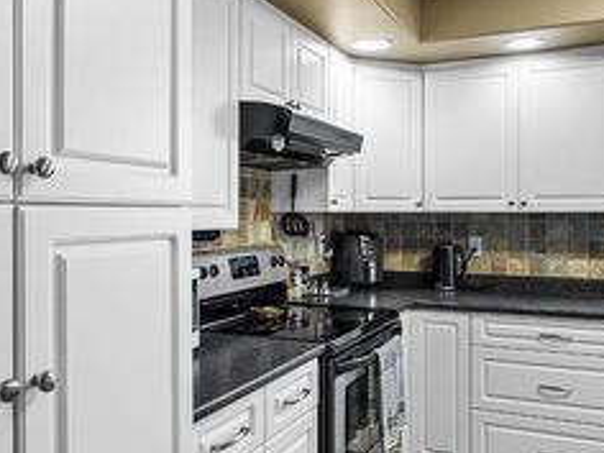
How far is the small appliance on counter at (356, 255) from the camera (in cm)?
340.2
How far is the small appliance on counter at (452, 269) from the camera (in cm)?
339.6
